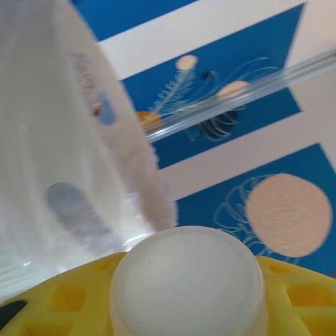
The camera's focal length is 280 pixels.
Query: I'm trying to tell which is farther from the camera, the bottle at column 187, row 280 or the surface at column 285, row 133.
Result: the surface at column 285, row 133
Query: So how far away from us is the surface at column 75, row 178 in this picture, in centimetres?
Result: 18.3 cm
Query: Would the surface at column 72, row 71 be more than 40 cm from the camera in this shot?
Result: no
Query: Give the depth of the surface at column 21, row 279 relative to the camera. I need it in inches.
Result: 9.1 in
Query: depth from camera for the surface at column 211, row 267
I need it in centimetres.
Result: 6.6 cm
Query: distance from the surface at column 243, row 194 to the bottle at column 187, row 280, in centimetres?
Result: 78.3 cm
